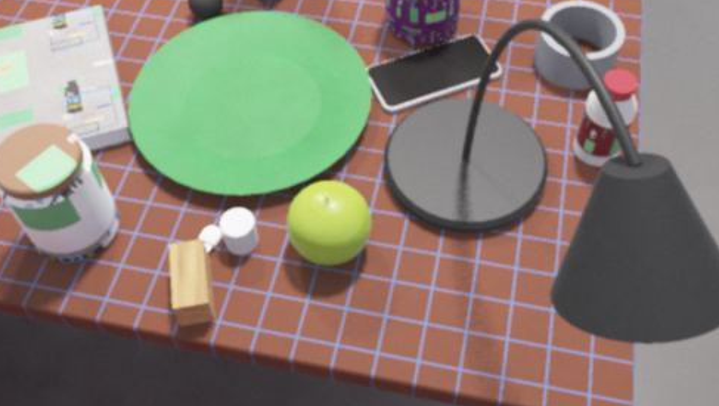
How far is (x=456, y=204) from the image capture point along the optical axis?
77.1 cm

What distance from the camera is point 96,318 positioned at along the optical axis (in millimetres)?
730

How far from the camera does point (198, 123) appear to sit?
85.5 cm

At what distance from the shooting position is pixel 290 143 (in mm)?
836

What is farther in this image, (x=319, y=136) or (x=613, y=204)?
(x=319, y=136)

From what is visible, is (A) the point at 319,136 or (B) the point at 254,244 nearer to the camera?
(B) the point at 254,244

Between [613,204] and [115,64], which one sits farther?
[115,64]

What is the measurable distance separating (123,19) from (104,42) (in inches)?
2.65

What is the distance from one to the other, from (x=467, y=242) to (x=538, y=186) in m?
0.093

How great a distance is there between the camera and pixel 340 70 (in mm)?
883

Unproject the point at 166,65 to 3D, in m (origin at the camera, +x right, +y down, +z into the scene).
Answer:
(-0.221, -0.157, 0.890)

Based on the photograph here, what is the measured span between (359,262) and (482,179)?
0.151m

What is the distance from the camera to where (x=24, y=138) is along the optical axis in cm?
69.8

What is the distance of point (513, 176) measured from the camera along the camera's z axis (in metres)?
0.789

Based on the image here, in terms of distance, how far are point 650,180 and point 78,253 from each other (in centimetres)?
53.0

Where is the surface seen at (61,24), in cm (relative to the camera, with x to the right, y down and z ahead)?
(-35.2, -21.1, 91.9)

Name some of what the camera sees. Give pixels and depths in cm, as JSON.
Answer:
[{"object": "cylinder", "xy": [239, 231], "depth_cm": 73.9}, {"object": "phone", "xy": [430, 73], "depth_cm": 88.4}, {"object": "plate", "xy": [250, 102], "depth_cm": 87.0}]

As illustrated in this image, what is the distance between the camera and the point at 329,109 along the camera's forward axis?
85.7 centimetres
